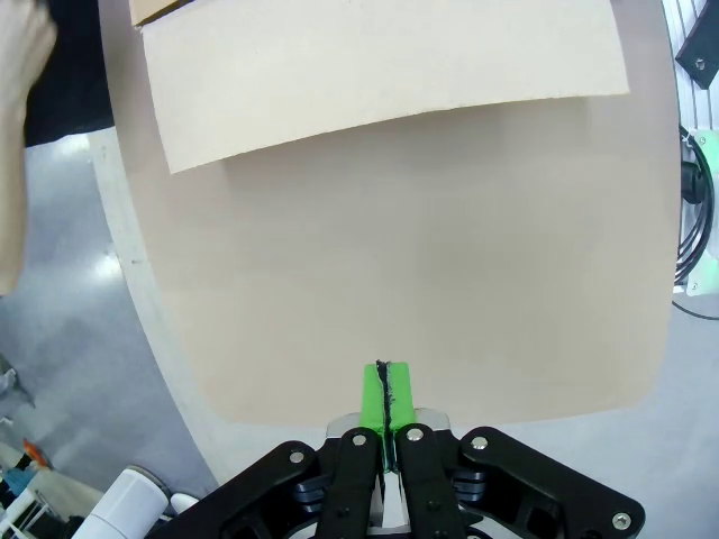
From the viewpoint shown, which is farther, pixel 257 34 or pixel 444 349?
pixel 444 349

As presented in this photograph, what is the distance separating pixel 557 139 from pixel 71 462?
383.8cm

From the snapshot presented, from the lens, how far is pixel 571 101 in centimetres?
30.1

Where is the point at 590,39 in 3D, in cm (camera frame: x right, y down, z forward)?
(14.1, -14.2, 18.8)

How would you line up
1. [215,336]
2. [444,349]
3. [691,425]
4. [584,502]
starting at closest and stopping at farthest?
1. [584,502]
2. [444,349]
3. [215,336]
4. [691,425]

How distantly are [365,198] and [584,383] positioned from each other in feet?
1.044

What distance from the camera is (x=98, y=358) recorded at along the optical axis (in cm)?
188.0

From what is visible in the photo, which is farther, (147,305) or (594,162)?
(147,305)

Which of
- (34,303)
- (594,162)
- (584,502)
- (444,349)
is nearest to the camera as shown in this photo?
(584,502)

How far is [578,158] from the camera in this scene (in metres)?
0.318

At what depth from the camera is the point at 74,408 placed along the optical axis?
217.4cm

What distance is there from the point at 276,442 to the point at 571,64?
186.3 cm

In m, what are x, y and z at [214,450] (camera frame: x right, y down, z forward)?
(-0.750, 0.925, 1.904)

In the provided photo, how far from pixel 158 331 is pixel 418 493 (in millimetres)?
1843

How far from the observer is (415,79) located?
0.221 meters

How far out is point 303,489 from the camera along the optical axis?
9.4 cm

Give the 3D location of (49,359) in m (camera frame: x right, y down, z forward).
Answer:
(-1.986, 0.553, 2.055)

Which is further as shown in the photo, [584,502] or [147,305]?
[147,305]

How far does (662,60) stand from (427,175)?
262mm

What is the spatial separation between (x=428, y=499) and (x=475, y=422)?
0.412m

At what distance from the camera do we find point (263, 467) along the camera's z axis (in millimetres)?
95

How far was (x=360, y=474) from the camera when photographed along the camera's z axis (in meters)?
0.090

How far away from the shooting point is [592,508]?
0.067 metres
